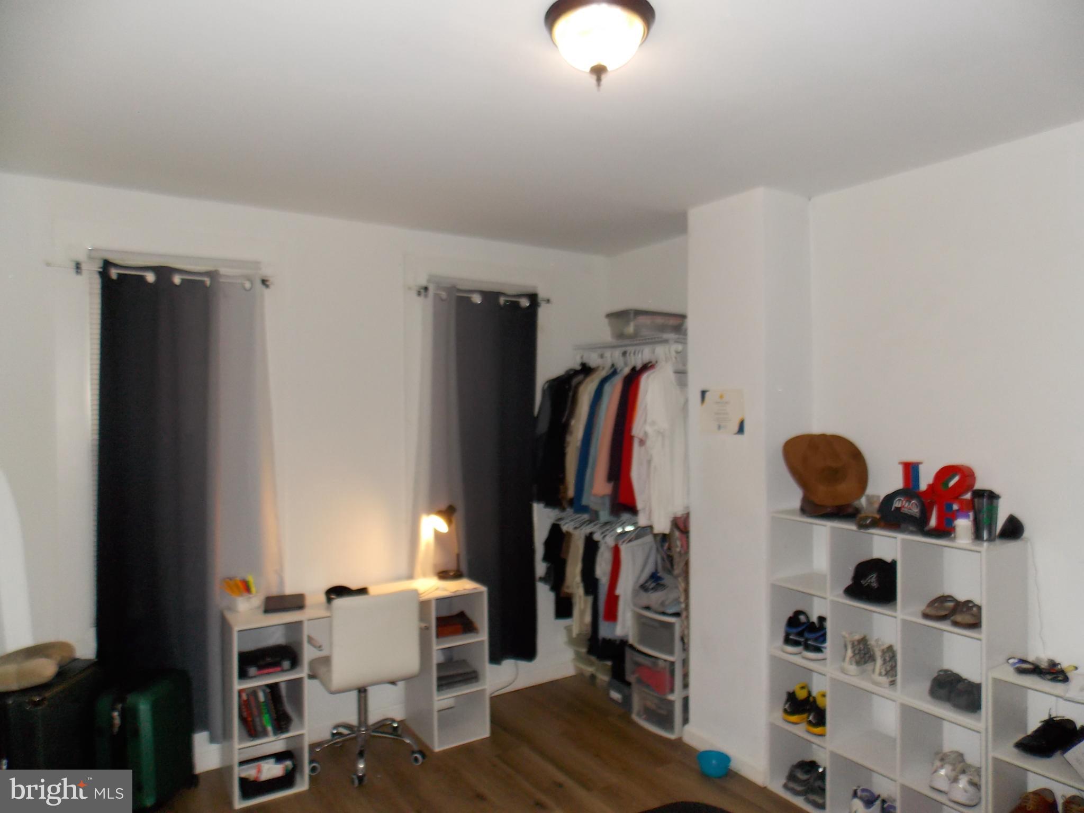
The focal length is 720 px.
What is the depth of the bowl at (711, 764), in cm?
325.1
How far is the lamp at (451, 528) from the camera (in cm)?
389.7
